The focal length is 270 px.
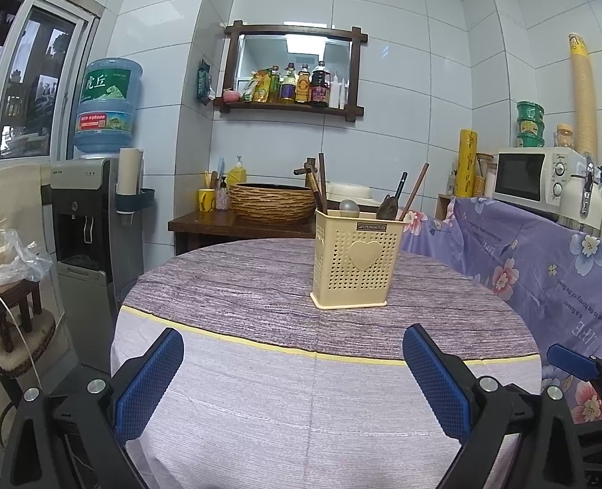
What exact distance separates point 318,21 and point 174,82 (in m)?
0.894

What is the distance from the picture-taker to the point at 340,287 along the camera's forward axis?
44.0 centimetres

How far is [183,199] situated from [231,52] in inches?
33.92

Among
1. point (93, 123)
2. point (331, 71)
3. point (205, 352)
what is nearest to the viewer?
point (205, 352)

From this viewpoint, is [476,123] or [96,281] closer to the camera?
[96,281]

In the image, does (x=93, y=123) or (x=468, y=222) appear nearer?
(x=93, y=123)

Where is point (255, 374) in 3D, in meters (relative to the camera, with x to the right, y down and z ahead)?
(-0.050, 0.144, 0.276)

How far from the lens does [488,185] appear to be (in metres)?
1.070

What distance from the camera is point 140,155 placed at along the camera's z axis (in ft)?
2.637

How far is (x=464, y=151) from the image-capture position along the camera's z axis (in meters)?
1.141

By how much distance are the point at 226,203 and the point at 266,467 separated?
4.047ft

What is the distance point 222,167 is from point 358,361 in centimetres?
127.9

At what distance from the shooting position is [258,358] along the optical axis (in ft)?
0.994

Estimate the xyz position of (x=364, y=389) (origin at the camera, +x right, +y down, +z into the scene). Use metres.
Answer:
(0.070, 0.158, 0.263)

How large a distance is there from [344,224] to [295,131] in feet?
3.576

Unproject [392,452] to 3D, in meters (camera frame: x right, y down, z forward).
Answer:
(0.082, 0.182, 0.179)

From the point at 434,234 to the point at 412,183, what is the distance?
0.536 meters

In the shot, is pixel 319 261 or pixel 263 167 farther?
pixel 263 167

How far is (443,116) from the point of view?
1.288m

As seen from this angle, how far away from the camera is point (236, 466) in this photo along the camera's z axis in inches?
6.24

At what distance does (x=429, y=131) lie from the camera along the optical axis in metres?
1.317

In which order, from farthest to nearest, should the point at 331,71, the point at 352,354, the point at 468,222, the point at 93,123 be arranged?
the point at 331,71, the point at 468,222, the point at 93,123, the point at 352,354

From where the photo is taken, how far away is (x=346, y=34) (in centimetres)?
113.9
